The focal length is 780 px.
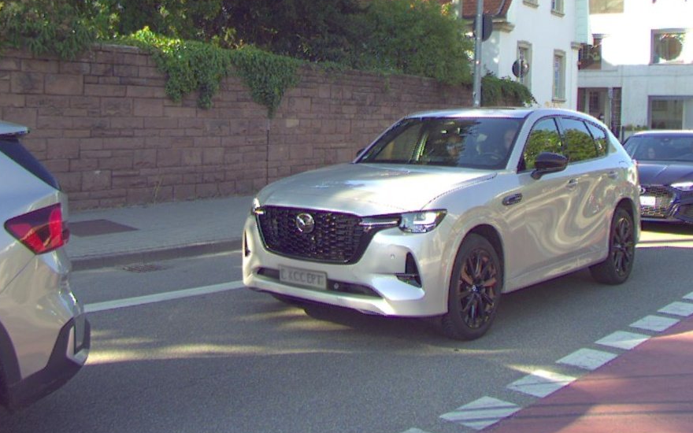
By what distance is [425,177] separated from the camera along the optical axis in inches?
232

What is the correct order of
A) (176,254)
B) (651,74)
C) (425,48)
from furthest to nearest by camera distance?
(651,74) → (425,48) → (176,254)

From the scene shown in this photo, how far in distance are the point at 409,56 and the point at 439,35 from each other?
1399 mm

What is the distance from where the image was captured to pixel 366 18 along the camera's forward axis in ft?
58.3

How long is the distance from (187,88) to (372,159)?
6176 millimetres

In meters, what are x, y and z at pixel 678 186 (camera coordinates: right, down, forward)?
(4.54, -0.44, 11.42)

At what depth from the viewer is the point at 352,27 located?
17.4 metres

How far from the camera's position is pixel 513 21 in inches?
1034

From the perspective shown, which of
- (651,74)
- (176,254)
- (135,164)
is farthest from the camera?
(651,74)

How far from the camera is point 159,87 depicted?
39.4 ft

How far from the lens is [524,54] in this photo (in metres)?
25.9

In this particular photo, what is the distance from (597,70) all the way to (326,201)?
146 ft

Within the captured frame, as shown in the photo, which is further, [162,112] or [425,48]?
[425,48]

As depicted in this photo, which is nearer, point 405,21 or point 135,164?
point 135,164

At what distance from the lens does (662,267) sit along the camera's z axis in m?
8.74

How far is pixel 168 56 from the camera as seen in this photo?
12.0 m

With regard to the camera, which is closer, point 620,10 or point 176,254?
point 176,254

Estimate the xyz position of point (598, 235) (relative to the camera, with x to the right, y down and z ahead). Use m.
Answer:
(2.23, 0.14, 7.38)

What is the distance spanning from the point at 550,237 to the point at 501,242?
72 centimetres

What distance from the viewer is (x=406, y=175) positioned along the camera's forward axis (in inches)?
233

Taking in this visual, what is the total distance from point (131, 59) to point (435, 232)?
7629 mm

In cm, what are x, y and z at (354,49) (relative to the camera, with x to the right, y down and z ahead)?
(20, -379, 1837)

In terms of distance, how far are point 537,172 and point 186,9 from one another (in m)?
10.8
